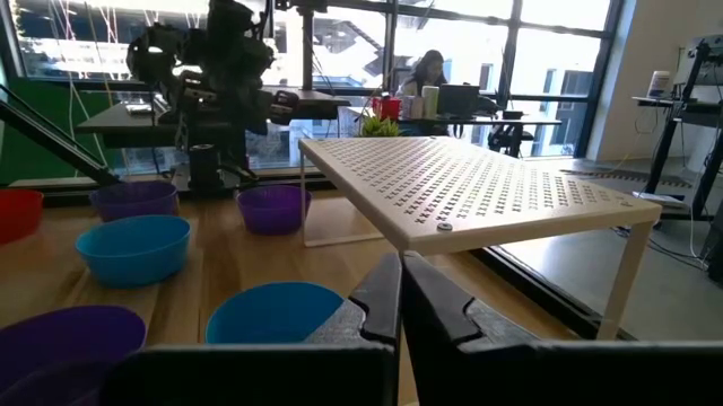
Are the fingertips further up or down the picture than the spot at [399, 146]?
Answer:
down
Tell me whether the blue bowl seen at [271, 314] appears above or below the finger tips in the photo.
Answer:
below
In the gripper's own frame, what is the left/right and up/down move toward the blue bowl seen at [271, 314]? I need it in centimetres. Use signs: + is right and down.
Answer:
(-10.2, 16.0)
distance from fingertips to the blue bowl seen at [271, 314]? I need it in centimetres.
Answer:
26.8
